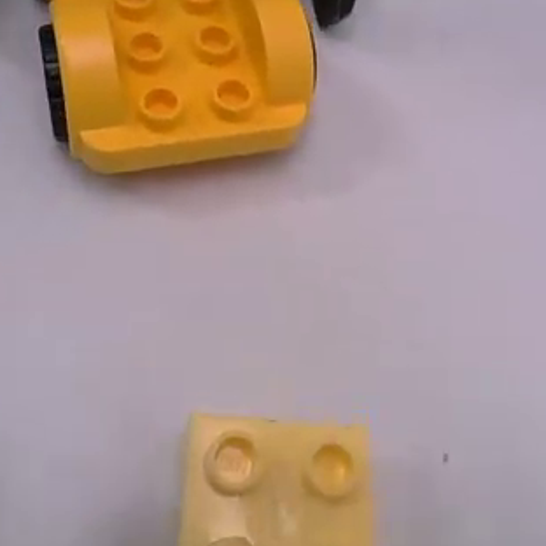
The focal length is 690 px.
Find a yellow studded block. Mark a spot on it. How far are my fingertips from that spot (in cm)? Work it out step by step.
Where the fingertips would meet: pixel (246, 431), depth ≈ 9.5 cm
Yellow studded block: pixel (277, 511), depth ≈ 11.0 cm
Forward = object depth - fingertip depth = 11.0 - 9.5 = 1.5 cm
Right of the fingertips ≈ 0.5 cm
Down from the fingertips ≈ 1.9 cm
Total distance = √(forward² + right² + down²) = √(1.5² + 0.5² + 1.9²) = 2.5 cm
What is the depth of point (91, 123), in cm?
14.3
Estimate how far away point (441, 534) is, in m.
0.13
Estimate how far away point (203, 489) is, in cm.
11.1
